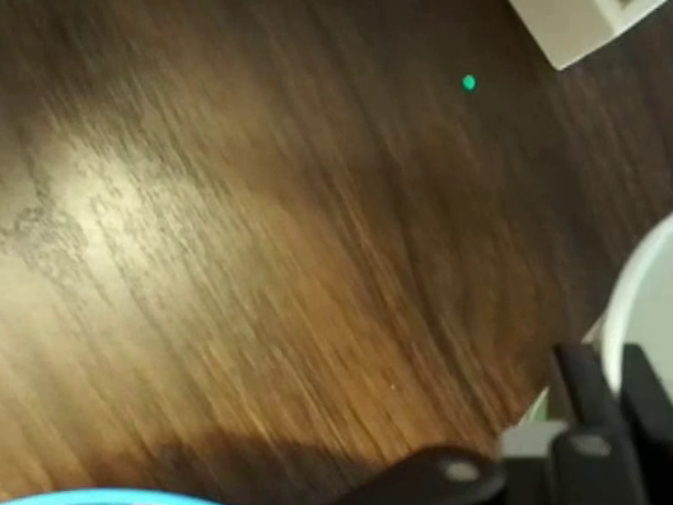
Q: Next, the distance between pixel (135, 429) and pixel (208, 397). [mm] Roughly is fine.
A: 24 mm
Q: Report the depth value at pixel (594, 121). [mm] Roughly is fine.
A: 289 mm
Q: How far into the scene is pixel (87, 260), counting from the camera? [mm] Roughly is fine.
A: 289 mm
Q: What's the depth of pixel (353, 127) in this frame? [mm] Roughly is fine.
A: 288 mm
